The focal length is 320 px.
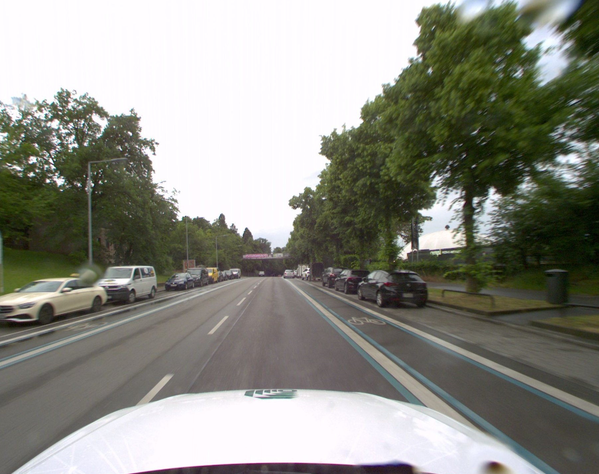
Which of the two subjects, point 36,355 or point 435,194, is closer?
point 36,355

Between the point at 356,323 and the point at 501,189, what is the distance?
8.84 metres

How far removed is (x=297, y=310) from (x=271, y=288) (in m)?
12.2

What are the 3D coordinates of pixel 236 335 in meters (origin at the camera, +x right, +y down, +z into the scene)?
(-1.44, 2.20, 7.00)

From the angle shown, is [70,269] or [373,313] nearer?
[373,313]

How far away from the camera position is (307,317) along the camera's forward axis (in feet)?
31.7

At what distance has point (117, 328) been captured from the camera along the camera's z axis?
8308 millimetres

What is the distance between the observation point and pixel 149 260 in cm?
3680

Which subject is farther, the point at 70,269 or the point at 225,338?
the point at 70,269

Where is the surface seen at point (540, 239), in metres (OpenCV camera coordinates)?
(11.16, 0.21, 16.36)

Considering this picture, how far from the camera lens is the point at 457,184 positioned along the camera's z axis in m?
12.3

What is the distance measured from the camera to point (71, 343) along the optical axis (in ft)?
21.3

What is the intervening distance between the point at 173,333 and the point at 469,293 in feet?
35.3

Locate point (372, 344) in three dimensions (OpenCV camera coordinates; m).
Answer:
(1.42, 2.11, 6.38)

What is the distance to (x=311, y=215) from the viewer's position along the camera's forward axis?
35835 mm

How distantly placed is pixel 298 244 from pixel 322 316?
188ft

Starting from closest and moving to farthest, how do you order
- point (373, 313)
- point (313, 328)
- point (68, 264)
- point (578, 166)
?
point (313, 328) → point (373, 313) → point (578, 166) → point (68, 264)

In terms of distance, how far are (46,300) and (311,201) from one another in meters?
28.6

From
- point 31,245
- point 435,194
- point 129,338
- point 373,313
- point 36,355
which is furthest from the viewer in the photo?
point 31,245

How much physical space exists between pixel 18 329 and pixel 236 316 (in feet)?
21.4

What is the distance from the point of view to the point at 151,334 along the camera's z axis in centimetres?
733

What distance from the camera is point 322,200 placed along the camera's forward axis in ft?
123

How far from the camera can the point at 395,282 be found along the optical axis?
12.4 meters
